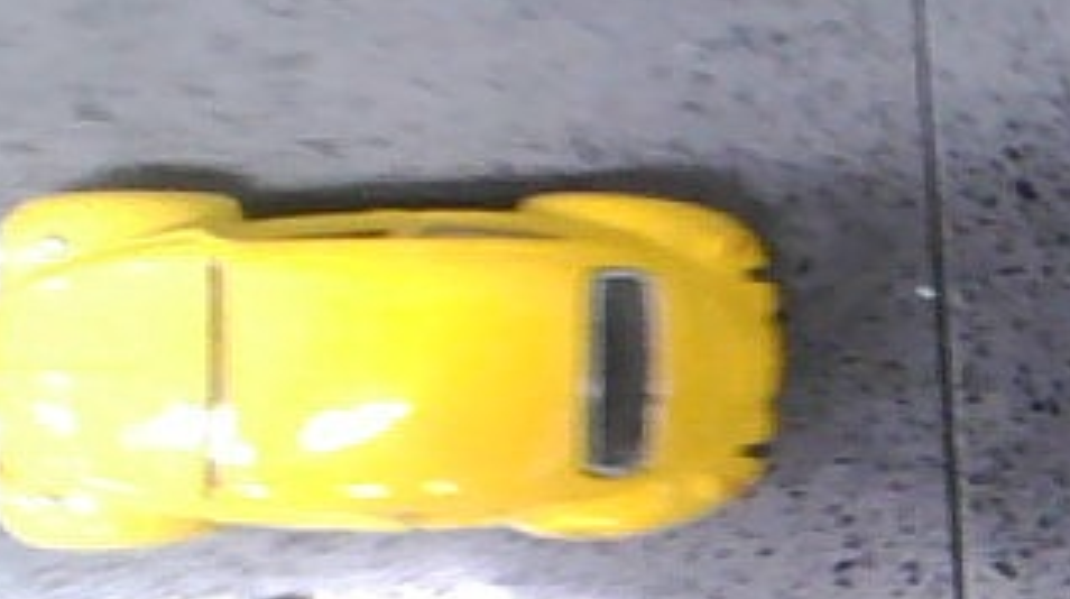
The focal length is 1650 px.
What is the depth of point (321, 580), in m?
0.24
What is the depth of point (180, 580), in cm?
23.6
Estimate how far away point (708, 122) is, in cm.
24.1
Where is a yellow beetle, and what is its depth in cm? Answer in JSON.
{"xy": [553, 365], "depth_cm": 21.0}
